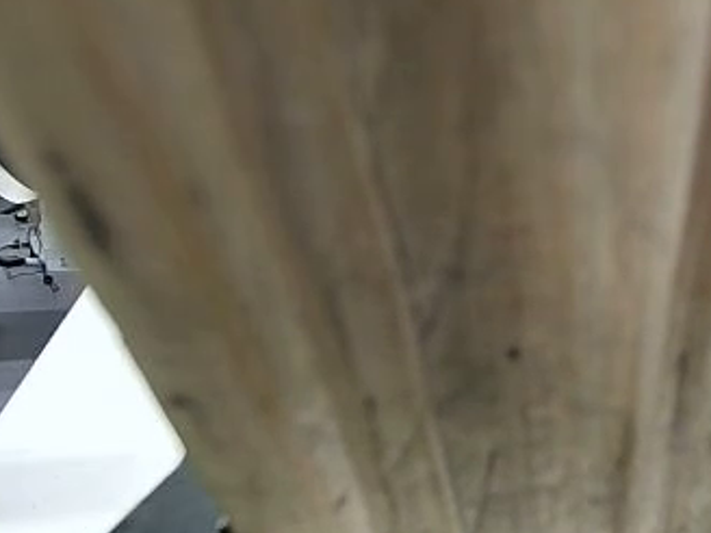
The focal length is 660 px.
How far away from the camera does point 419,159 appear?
41 mm

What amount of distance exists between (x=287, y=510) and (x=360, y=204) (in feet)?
0.098

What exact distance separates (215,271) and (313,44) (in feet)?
0.054

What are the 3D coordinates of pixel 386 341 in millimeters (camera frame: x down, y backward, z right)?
(5, -48, 2)

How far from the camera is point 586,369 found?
0.046 m

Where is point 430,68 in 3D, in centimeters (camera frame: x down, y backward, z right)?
(-1.1, -3.8, 0.4)

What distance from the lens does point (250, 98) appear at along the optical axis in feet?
0.135

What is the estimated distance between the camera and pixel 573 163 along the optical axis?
39mm

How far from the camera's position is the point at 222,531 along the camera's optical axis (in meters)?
0.064

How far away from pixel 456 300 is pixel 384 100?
0.046 ft

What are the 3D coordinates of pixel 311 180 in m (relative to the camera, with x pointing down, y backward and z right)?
(-0.005, -0.043, -0.003)

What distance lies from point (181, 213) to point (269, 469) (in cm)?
2.3

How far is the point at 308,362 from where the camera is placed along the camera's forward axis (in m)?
0.050

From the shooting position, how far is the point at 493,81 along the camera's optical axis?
0.125 ft

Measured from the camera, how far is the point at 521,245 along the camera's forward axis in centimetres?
4.2

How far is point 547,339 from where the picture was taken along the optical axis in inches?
1.78

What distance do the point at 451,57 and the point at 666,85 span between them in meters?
0.013
